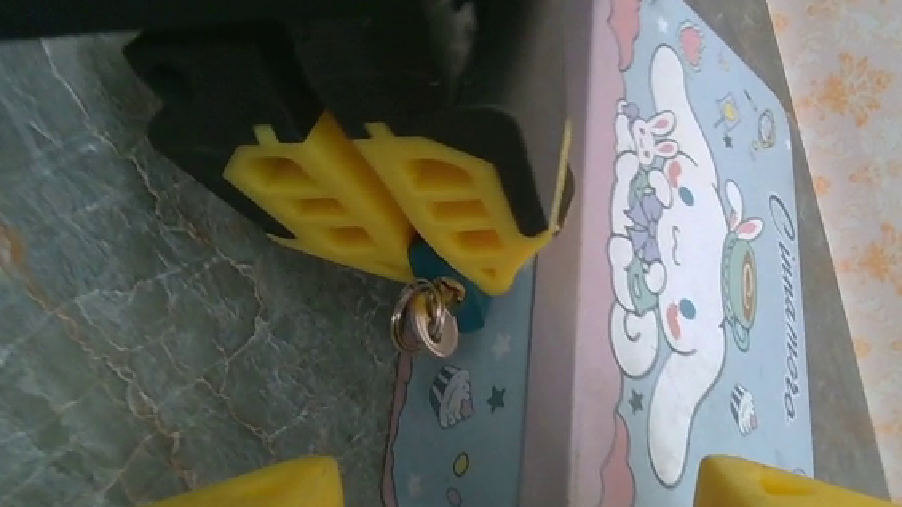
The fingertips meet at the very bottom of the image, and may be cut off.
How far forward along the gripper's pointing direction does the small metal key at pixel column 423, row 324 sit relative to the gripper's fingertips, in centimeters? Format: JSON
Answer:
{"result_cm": 4.4}
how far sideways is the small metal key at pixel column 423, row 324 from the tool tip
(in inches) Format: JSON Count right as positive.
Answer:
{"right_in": -0.8}
